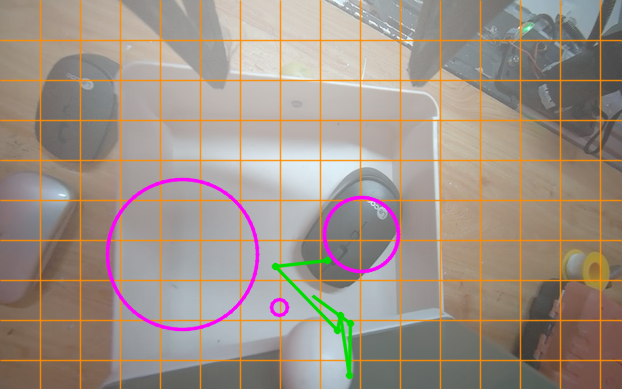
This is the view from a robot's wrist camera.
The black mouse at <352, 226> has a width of 5.8 centimeters.
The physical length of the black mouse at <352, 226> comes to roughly 9.4 centimeters.
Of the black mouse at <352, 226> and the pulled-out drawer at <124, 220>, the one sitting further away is the black mouse.
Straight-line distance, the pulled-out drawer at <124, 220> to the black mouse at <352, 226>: 14.3 centimeters.
